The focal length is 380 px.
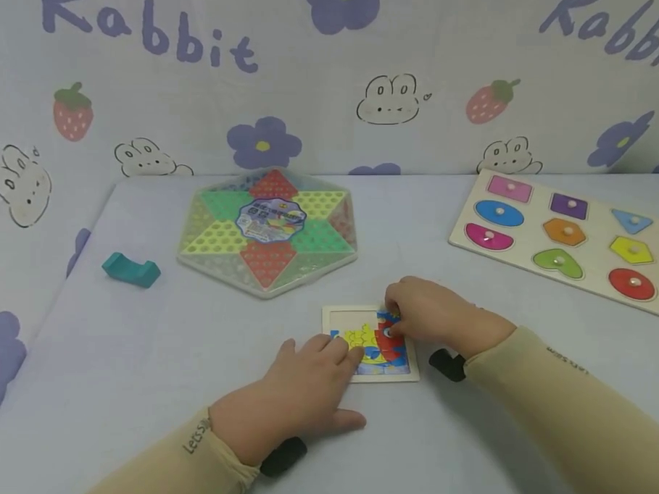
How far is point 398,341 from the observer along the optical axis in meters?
0.461

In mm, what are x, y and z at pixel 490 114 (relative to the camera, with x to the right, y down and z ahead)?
(258, -236, 601)

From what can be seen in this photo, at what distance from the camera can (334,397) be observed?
366mm

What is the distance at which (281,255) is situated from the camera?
0.534 meters

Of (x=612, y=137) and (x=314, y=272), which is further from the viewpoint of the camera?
(x=612, y=137)

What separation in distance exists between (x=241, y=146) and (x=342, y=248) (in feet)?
0.881

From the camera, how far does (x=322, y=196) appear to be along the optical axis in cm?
62.1

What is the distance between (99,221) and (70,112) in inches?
6.97

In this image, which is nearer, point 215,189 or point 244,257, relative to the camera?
point 244,257

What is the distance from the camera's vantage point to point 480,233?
22.88 inches

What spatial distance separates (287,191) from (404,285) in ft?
0.966

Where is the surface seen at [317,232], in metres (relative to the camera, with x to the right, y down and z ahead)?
(-0.017, -0.025, 0.568)

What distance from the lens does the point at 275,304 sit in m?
0.502

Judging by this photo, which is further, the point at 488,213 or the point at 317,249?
the point at 488,213

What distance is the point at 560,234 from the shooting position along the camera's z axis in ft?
1.915

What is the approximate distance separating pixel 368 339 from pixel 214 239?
27.1 cm

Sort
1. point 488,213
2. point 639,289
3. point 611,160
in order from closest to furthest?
point 639,289 → point 488,213 → point 611,160

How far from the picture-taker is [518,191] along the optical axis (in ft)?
2.135

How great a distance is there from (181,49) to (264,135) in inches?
6.85

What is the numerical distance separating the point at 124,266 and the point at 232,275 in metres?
0.145

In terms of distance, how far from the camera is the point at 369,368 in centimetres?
43.7

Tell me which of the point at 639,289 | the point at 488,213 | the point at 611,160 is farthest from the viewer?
the point at 611,160

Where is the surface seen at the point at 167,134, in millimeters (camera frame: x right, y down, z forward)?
(-258, -200, 607)
